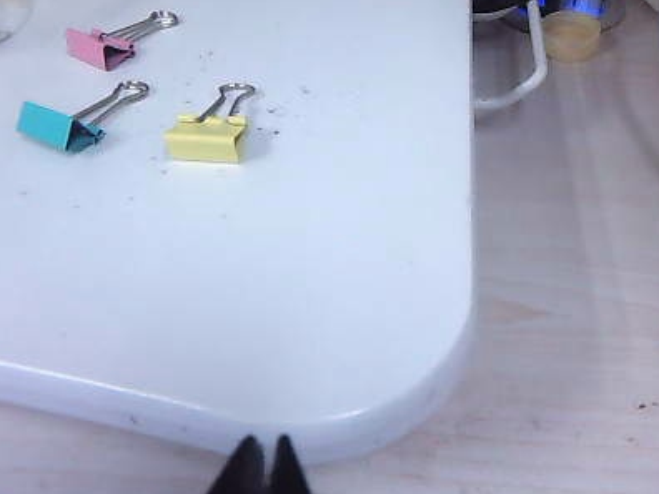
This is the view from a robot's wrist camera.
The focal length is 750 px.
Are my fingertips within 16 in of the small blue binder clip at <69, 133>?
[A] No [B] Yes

[B]

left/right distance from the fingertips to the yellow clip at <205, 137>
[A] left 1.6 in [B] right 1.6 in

[A]

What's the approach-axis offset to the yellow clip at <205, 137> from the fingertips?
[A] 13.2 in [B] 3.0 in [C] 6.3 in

[C]

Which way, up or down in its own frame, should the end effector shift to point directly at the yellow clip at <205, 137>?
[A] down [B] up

[A]

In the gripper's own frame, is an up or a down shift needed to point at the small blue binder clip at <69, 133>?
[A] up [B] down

[B]

